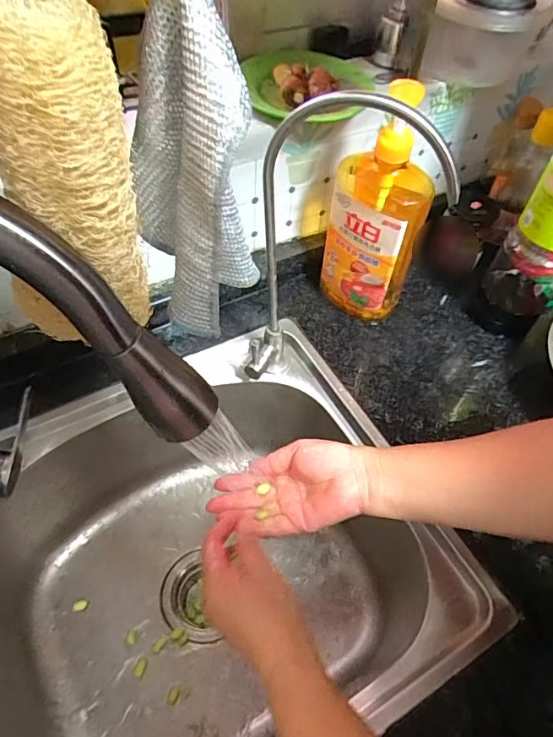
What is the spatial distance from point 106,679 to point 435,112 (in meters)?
0.77

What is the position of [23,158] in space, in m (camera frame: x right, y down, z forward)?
(-0.107, -0.089, 0.208)

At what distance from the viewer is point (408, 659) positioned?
1.379ft

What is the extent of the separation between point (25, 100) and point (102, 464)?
0.47 m

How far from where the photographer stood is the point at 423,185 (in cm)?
52.1

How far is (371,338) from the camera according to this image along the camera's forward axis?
60.9 centimetres

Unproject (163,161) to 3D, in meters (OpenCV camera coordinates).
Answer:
(-0.063, -0.115, 0.272)

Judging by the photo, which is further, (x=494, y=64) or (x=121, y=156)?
(x=494, y=64)

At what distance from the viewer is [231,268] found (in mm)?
339

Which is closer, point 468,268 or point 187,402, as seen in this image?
point 187,402

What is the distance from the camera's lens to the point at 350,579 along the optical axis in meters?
0.61

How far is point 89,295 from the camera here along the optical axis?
24.9 centimetres

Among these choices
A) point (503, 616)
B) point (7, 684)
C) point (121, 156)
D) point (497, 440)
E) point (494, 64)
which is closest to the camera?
point (121, 156)

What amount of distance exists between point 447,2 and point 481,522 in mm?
511

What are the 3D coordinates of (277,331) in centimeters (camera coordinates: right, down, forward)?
(0.1, -4.2, 54.9)

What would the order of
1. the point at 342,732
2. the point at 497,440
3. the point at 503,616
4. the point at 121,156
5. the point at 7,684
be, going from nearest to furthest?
the point at 121,156 < the point at 342,732 < the point at 497,440 < the point at 503,616 < the point at 7,684

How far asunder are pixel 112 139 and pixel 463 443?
12.90 inches

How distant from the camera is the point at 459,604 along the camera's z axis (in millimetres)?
440

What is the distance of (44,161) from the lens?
0.21 metres

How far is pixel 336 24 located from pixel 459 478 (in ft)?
1.72

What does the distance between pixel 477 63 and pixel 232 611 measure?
0.68 meters

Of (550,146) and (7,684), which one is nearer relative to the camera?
(7,684)

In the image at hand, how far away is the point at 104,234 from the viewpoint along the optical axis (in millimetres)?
247
